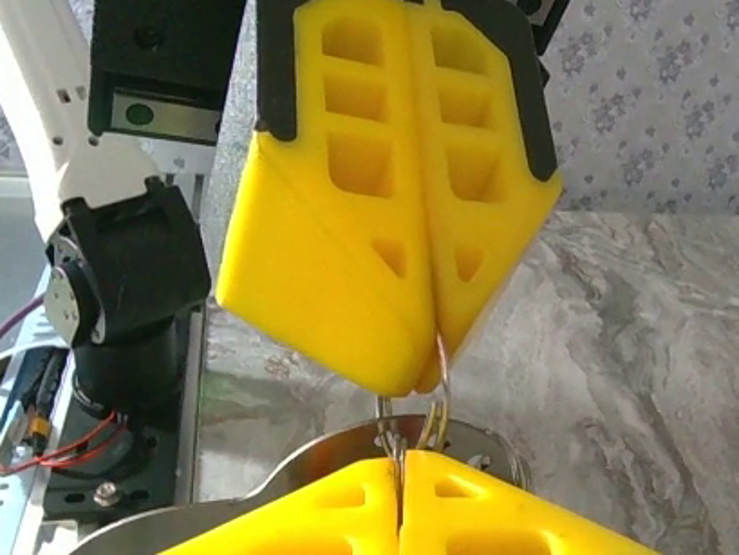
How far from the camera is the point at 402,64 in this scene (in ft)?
0.364

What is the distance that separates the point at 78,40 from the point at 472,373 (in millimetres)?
352

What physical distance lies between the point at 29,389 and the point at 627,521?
398 mm

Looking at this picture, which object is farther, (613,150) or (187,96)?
(613,150)

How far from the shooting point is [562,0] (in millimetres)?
158

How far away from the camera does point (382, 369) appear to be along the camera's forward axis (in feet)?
0.328

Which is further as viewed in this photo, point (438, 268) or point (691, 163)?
point (691, 163)

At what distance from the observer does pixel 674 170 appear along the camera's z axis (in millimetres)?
832

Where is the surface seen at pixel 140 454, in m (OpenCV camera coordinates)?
(-0.139, 0.107, 0.441)

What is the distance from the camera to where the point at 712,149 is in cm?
82.0

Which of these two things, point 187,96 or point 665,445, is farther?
point 665,445

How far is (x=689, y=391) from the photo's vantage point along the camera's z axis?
1.809 feet

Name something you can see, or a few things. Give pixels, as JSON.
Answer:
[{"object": "thin wire keyring", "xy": [441, 398]}]

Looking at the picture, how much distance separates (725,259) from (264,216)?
0.734 meters

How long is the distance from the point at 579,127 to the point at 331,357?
72.8 centimetres

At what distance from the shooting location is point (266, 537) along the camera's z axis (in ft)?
0.243

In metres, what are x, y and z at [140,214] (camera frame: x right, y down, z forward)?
(-0.130, -0.036, 0.402)

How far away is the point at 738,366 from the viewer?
22.95 inches
